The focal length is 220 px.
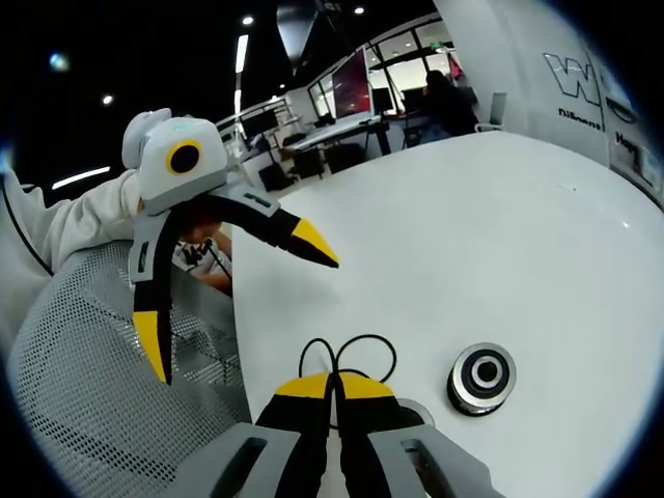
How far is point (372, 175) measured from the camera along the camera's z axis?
42.7 centimetres

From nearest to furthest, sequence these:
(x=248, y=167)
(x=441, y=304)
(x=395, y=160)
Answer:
(x=441, y=304) → (x=395, y=160) → (x=248, y=167)

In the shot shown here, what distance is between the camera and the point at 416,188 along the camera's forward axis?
0.327 metres

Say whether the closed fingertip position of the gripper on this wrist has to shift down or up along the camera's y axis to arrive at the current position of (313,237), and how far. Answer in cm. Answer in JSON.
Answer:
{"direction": "up", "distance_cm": 8.4}

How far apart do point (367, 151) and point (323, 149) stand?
0.833 metres

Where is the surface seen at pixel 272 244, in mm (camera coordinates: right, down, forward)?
(-54, -17, 184)

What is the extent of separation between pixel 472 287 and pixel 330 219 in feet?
0.732

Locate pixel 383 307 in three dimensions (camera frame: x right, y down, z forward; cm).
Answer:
(4.0, 3.5, 17.5)

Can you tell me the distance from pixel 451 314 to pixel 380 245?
0.381ft

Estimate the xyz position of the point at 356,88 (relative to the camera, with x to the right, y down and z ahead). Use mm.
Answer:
(65, -525, 498)

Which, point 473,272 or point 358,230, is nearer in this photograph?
point 473,272

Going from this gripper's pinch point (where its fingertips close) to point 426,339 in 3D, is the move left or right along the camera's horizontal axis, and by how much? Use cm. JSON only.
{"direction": "right", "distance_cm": 6.2}

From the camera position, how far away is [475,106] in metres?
1.332

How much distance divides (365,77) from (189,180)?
0.571 meters

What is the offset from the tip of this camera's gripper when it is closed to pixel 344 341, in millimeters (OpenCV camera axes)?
(4, -2, 36)

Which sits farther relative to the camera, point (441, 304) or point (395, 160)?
point (395, 160)

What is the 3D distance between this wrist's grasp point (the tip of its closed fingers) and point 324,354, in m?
0.034

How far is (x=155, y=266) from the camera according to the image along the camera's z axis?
0.112 metres

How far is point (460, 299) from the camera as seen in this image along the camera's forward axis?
155mm

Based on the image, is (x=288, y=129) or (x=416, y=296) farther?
(x=288, y=129)

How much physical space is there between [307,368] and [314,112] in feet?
16.596

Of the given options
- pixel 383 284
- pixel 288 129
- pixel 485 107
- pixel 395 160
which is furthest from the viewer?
pixel 288 129

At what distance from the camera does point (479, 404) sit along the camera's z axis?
7.9 centimetres

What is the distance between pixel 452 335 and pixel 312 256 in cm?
12.6

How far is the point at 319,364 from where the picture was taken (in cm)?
15.2

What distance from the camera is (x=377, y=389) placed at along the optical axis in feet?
0.269

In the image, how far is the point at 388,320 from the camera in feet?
0.537
